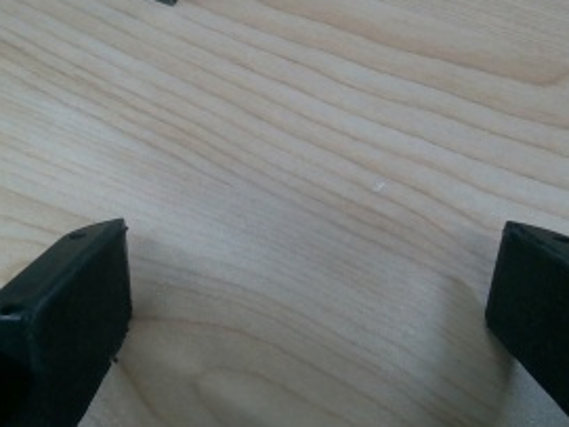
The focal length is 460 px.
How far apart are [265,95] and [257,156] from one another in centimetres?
2.2

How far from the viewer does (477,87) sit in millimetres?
139

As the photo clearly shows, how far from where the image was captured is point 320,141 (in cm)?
12.7

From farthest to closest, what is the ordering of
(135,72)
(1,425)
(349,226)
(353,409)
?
(135,72) > (349,226) > (353,409) > (1,425)

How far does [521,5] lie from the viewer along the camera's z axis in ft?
0.518

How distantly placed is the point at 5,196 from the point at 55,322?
0.069 m

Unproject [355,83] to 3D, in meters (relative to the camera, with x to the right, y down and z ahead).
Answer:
(0.021, -0.039, 0.138)

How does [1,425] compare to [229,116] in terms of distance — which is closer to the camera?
[1,425]

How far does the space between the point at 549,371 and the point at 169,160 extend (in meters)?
0.097

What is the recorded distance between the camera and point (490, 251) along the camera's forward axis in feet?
0.368

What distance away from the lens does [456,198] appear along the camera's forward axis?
0.119 metres

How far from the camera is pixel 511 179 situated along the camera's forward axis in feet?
0.403

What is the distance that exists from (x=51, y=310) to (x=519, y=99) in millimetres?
134

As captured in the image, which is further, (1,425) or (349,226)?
(349,226)

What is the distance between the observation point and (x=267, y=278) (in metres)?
0.107

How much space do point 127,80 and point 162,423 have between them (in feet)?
0.318

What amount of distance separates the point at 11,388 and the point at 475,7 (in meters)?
0.167

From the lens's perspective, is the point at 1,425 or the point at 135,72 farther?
the point at 135,72

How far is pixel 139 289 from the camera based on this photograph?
105 millimetres

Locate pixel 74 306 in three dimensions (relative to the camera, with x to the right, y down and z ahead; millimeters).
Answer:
(-32, 14, 68)

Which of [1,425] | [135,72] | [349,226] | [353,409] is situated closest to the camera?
[1,425]

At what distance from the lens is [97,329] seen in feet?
0.245

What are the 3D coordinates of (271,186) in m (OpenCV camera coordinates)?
(-0.003, -0.007, 0.119)
